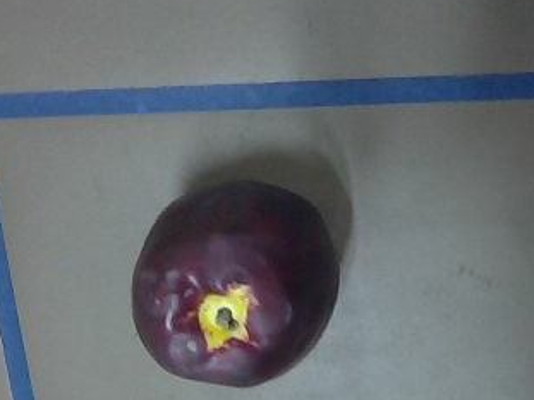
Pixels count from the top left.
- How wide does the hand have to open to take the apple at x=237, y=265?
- 7.1 centimeters
